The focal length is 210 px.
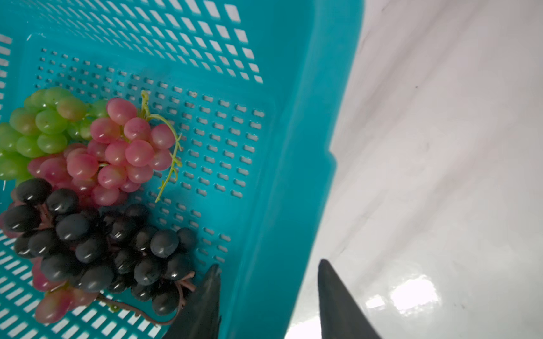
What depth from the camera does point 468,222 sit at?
14.3 centimetres

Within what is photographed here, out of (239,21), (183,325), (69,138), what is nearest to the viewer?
(183,325)

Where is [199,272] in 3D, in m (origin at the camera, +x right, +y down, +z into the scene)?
(-0.058, 0.077, 0.175)

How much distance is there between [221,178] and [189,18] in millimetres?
101

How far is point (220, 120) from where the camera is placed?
0.165 meters

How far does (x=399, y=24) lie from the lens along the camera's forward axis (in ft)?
0.466

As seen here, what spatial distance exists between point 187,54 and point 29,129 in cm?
13.6

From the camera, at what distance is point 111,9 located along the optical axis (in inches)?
4.74

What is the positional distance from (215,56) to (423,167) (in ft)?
0.503

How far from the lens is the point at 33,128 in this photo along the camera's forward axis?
0.524 ft

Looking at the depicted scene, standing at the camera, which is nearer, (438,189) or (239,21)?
(239,21)

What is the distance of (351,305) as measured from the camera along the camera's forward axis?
73 millimetres

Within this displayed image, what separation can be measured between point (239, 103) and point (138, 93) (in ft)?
0.299

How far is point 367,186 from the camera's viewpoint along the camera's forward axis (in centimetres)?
15.4

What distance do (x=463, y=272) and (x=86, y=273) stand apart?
25.1cm

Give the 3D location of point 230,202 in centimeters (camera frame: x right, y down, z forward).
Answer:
(-3.2, 2.4, 16.8)

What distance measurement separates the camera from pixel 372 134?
0.494ft

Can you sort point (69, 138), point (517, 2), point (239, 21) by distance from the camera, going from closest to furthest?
point (239, 21), point (517, 2), point (69, 138)

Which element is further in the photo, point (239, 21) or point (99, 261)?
point (99, 261)

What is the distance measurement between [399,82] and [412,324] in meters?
0.155

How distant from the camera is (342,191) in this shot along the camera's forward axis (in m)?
0.158

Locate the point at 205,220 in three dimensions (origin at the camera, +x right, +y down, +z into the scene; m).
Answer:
(-0.054, 0.038, 0.173)

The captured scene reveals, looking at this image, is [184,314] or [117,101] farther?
[117,101]
